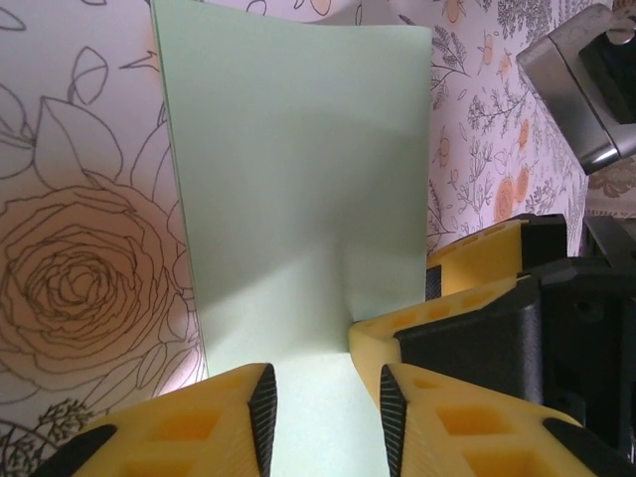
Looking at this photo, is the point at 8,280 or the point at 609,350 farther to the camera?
the point at 609,350

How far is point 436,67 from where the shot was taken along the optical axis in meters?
0.169

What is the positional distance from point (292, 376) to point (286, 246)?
0.045 metres

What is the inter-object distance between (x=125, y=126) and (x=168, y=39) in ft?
0.070

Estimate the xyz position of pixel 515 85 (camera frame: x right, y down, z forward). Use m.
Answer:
(0.125, -0.099, 0.248)

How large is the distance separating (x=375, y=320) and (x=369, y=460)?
81 millimetres

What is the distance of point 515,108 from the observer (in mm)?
255

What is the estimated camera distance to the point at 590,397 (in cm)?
9.4

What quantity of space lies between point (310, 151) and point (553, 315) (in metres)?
0.079

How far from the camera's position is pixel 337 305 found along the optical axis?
0.139m

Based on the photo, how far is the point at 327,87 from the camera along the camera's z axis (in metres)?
0.119

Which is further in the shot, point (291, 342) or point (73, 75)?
point (291, 342)

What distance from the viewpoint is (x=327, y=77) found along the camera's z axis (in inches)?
4.64

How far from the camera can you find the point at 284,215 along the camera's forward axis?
0.115 metres

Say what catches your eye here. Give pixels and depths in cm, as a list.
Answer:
- paper (298, 169): 11.6 cm

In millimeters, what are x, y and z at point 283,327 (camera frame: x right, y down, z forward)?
(-12, 28, 122)

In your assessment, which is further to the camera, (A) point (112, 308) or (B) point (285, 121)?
(B) point (285, 121)

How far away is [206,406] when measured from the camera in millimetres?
71
